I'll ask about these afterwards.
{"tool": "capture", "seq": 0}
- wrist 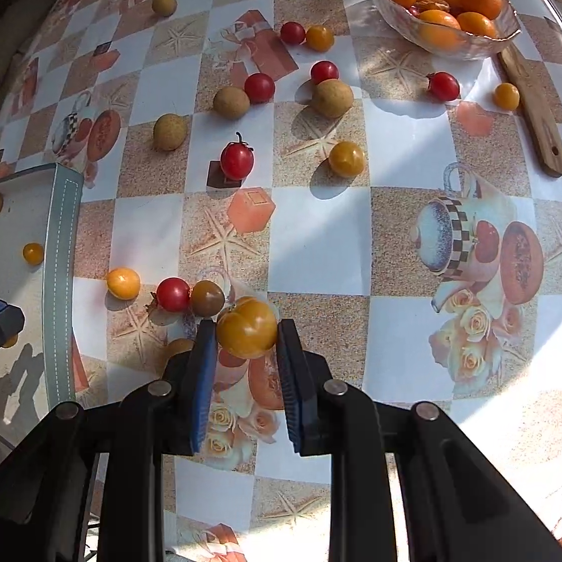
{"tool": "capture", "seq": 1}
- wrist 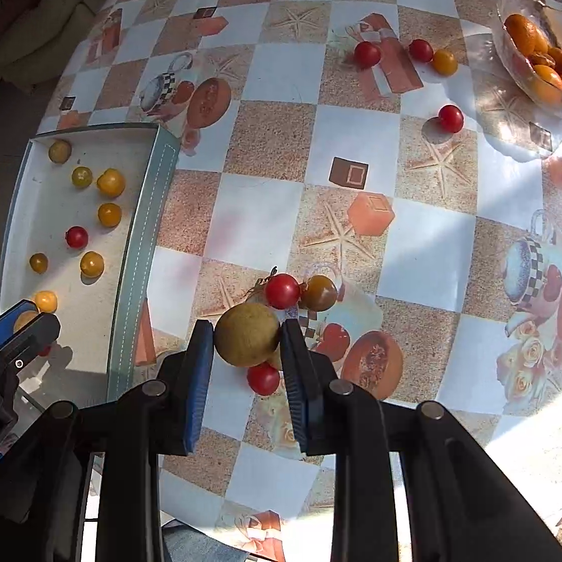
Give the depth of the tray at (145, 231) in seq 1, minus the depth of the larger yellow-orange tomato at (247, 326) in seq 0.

0.117 m

